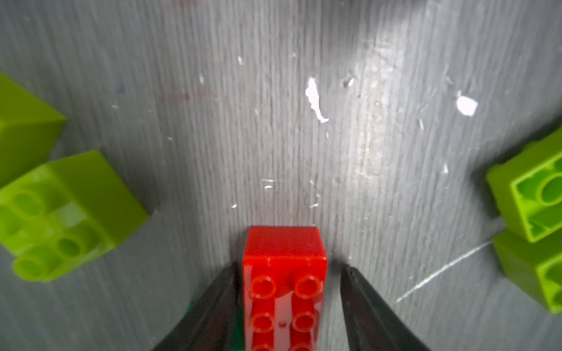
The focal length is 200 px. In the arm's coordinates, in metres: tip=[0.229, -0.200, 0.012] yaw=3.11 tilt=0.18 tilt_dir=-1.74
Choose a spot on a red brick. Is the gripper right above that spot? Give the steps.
Red brick: at (284, 289)
Where the gripper would land: (286, 280)
Error right in the image ≈ -0.001 m
Error up in the image ≈ 0.015 m (measured in the arm's xy plane; from this camera angle, the point appears below the landing spot)
Image right, in the arm's axes = (cos(yaw), sin(yaw)) = (cos(3.11), sin(3.11)) = (-1.000, 0.032)
Image up, in the arm's axes = (-sin(yaw), cos(yaw)) = (-0.032, -1.000)
Move = error right × image right + error up × image up = -0.001 × (-1.000, 0.032) + 0.015 × (-0.032, -1.000) = (0.001, -0.015) m
Target = tip + move = (0.229, -0.200) + (0.001, -0.015) = (0.230, -0.215) m
Distance to move = √(0.001² + (-0.015)²) = 0.015 m
Lined up (within 0.02 m)? 0.015 < 0.02, so yes
